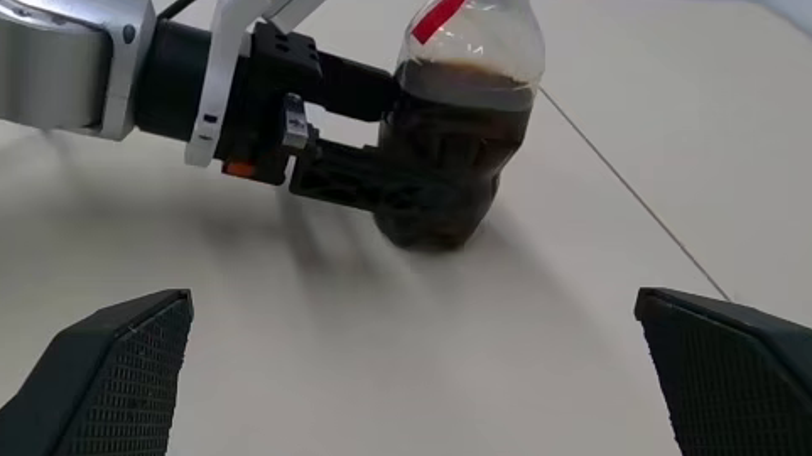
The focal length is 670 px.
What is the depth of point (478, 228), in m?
0.378
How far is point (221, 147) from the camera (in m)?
0.289
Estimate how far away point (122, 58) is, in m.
0.265
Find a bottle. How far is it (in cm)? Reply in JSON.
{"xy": [470, 61], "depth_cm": 28.8}
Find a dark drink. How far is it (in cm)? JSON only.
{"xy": [460, 120], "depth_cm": 29.7}
